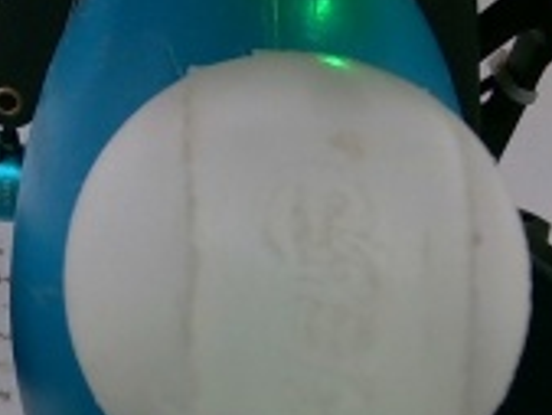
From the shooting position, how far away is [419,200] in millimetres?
58

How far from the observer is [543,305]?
0.091 m

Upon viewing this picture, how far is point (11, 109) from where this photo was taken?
5.31 inches

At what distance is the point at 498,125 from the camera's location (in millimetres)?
154

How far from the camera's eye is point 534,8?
5.59 inches

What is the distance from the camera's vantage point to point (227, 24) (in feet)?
0.234
